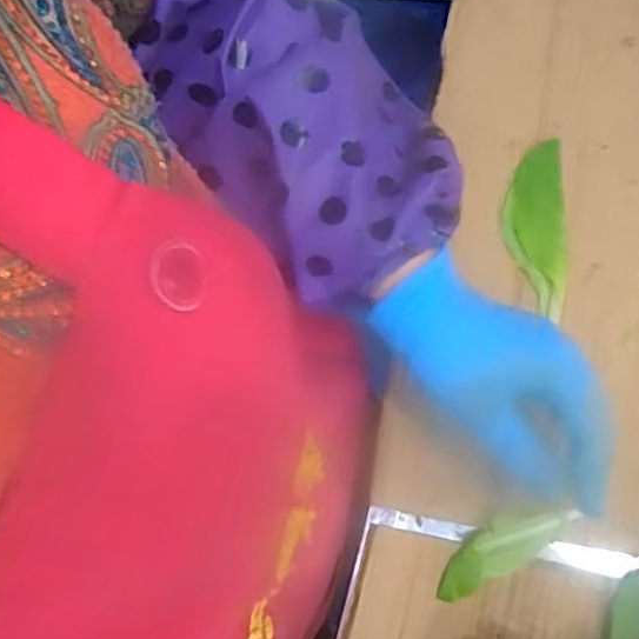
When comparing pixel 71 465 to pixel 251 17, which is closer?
pixel 71 465

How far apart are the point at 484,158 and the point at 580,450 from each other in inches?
9.13

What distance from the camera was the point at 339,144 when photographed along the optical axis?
0.334m

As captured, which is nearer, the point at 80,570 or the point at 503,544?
the point at 80,570

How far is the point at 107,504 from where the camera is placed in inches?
8.35

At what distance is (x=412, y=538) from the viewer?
43.3 cm

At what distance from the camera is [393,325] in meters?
0.353

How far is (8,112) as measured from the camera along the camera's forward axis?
199 mm

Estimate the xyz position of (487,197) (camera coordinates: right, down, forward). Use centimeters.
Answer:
(11.4, -8.2, 49.4)

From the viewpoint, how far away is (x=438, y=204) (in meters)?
0.362

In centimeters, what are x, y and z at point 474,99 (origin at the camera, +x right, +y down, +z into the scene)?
(10.7, -14.9, 50.1)

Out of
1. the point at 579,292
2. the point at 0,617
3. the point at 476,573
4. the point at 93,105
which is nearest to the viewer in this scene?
the point at 0,617

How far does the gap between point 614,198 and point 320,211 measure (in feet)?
0.855

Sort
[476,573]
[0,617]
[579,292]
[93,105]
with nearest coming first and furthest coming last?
1. [0,617]
2. [93,105]
3. [476,573]
4. [579,292]

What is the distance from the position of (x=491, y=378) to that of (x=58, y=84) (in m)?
0.218

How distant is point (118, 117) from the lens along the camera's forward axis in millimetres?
219

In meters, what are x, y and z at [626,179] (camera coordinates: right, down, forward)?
(0.214, -0.098, 0.497)

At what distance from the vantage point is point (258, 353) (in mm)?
248

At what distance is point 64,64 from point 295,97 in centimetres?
14.4

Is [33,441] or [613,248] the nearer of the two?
[33,441]

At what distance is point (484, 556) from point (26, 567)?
29.3 centimetres

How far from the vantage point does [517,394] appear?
34.0 cm
